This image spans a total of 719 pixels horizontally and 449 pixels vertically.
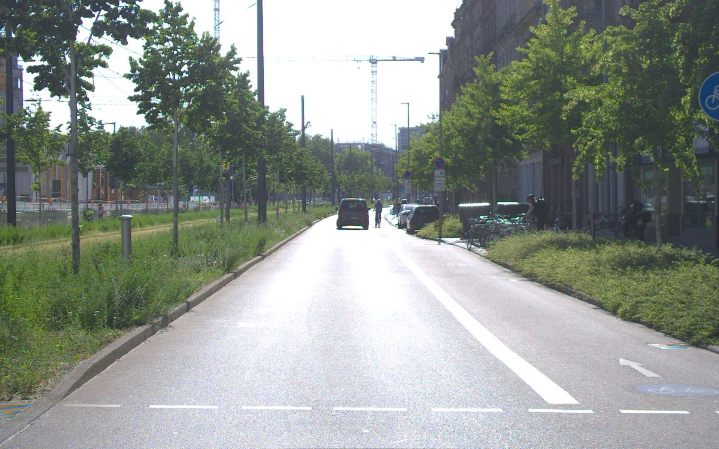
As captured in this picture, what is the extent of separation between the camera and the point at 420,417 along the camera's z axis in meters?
9.32

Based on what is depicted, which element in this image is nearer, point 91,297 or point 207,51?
point 91,297

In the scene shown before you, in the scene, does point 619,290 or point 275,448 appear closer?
point 275,448

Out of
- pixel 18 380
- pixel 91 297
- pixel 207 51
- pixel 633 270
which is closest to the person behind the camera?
pixel 18 380

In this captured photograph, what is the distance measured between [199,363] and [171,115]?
48.6 feet

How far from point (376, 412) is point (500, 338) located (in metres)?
5.90

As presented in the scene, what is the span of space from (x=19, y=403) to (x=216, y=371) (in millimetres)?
2324

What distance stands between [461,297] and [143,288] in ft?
26.1

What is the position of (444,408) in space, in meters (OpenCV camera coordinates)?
(0.67, 1.44, 9.84)

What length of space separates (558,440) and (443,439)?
758 mm

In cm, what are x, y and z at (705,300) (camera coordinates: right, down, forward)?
(438, 101, 1613)

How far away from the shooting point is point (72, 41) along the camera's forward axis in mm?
17052

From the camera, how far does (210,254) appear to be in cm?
2590

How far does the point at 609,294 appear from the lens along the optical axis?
20.5m

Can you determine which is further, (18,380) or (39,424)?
(18,380)

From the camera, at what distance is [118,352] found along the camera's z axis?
12.1 metres

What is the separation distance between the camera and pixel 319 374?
11.5 m

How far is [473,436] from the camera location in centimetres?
865

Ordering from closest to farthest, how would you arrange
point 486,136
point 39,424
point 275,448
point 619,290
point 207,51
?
point 275,448 < point 39,424 < point 619,290 < point 207,51 < point 486,136

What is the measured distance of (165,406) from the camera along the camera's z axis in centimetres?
979

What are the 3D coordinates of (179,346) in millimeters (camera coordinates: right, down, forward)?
(-1874, 1332, 13561)

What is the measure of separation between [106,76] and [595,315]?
772 cm

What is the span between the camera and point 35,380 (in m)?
10.2
